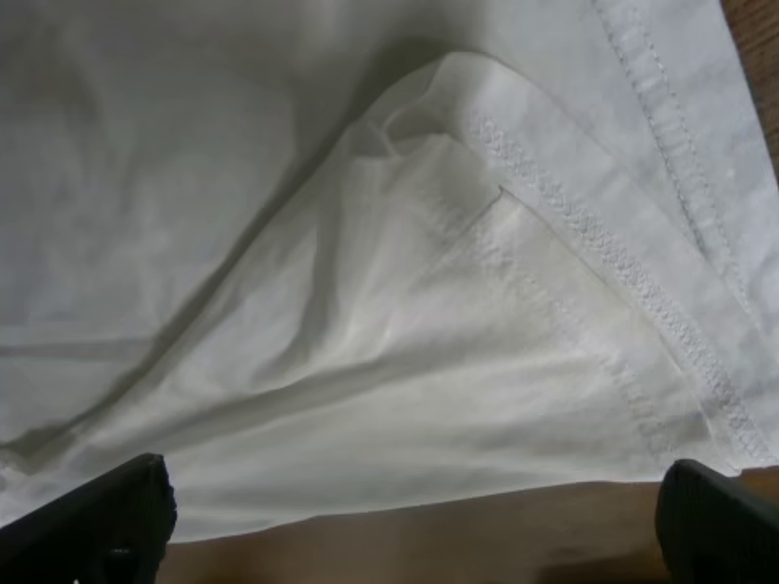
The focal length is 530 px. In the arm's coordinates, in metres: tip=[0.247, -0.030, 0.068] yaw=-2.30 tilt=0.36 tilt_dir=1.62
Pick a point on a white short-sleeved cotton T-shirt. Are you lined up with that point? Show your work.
White short-sleeved cotton T-shirt: at (307, 244)
Going straight down, the gripper lands at: (486, 248)
Offset right in the image ≈ -0.057 m
Offset up in the image ≈ -0.008 m
Image right, in the arm's axes = (cos(yaw), sin(yaw)) = (cos(-2.30), sin(-2.30)) = (-0.666, -0.746)
Image up, in the arm's axes = (-sin(yaw), cos(yaw)) = (0.746, -0.666)
Move = offset right · image right + offset up · image up = -0.057 · (-0.666, -0.746) + (-0.008) · (0.746, -0.666) = (0.032, 0.048) m
Target = tip + move = (0.247, -0.030) + (0.032, 0.048) = (0.279, 0.018) m
Length of the move = √(0.032² + 0.048²) = 0.058 m
Lined up (within 0.02 m)? 0.058 ≥ 0.02, so no
